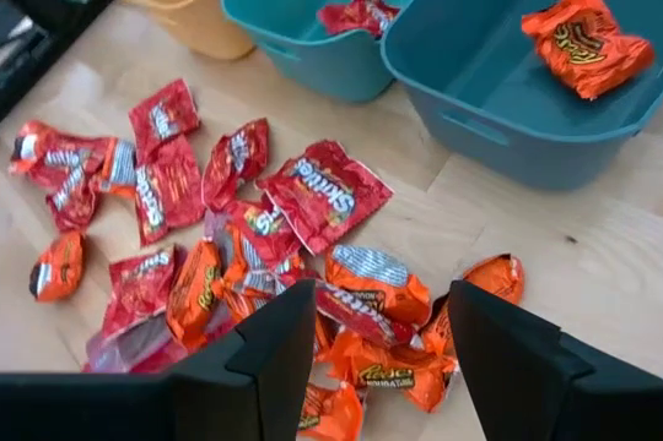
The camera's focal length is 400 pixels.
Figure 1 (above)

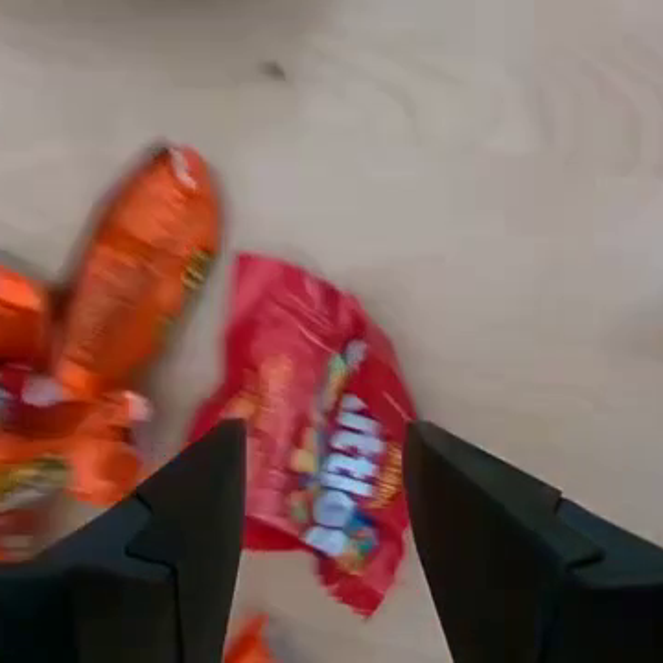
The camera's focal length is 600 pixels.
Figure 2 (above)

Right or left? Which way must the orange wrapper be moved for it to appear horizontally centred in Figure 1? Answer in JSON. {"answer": "left"}
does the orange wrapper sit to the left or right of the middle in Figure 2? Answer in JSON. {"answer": "left"}
